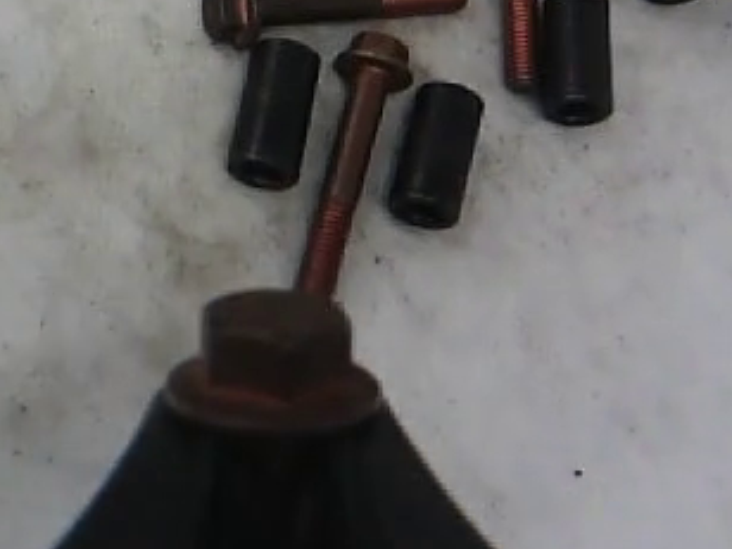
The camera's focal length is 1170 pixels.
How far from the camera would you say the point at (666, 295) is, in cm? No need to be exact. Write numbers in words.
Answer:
Thirty-two centimetres
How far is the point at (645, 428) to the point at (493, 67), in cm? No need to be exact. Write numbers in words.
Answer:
Ten centimetres
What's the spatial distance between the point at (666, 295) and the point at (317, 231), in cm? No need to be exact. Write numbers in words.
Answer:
Ten centimetres
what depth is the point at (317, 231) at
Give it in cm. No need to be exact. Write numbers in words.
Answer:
Twenty-eight centimetres
